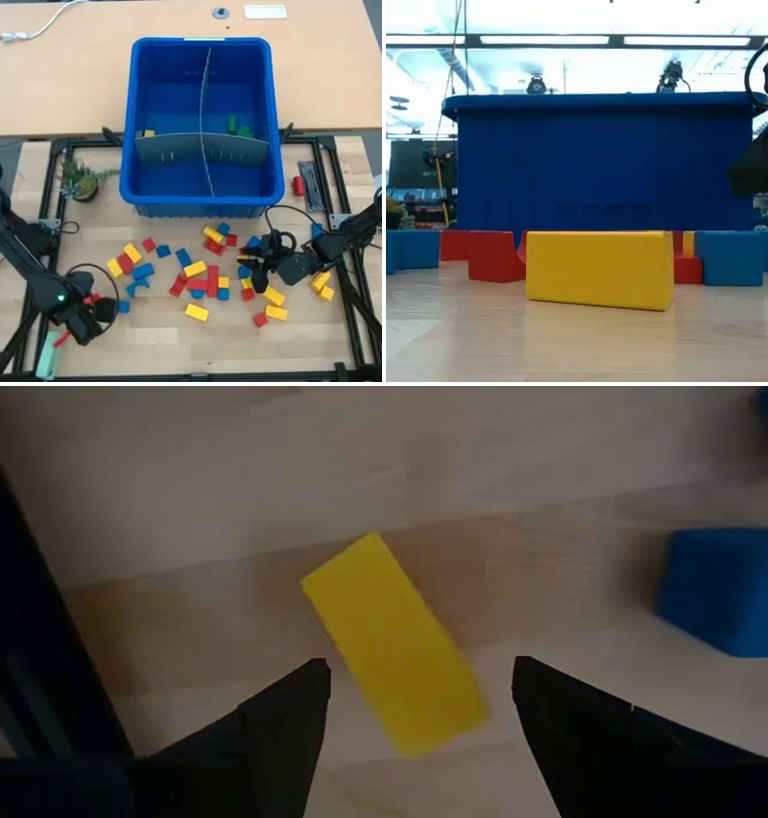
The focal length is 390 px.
how much distance between gripper fingers and the yellow block at (392, 643)
Tell me briefly. About 1.4 cm straight-line.
